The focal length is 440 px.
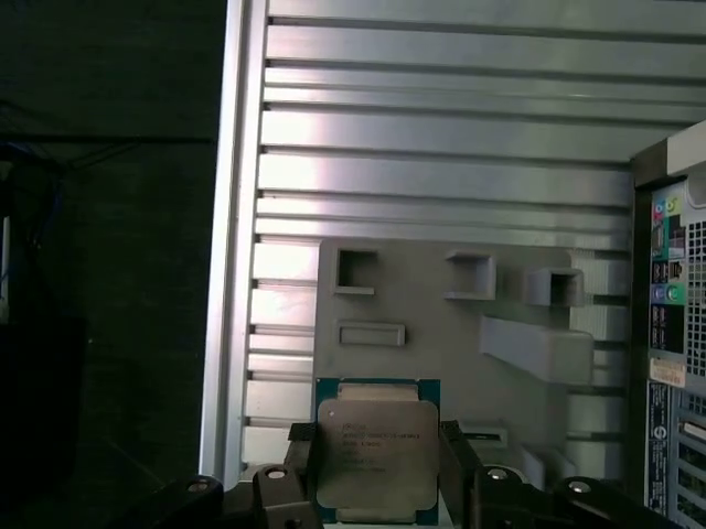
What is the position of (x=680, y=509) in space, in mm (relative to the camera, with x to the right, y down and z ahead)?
(264, 193, 348)

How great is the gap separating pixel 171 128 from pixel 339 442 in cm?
130.2

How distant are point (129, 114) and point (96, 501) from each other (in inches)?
43.12

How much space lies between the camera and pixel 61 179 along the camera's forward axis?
3.768 ft

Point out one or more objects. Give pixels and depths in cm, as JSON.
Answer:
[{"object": "cpu", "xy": [377, 442], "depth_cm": 15.1}, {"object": "slatted aluminium table", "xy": [440, 131], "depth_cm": 39.0}, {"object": "grey plastic fixture block", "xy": [440, 352], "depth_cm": 37.4}]

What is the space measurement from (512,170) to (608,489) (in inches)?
12.86

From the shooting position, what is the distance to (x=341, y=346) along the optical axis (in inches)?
14.69

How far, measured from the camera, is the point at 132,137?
1.136m

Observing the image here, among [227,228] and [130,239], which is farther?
[130,239]

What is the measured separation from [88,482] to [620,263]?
4.558ft

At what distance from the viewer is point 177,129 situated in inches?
49.34

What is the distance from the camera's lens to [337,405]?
0.153 meters

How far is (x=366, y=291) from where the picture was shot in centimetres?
33.8

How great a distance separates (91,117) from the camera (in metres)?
1.259

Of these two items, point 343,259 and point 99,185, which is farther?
point 99,185

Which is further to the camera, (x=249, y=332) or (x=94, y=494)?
(x=94, y=494)

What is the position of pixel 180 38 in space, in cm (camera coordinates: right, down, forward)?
(-49.9, -67.7, 126.8)

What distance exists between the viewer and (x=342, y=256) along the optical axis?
35.9 centimetres
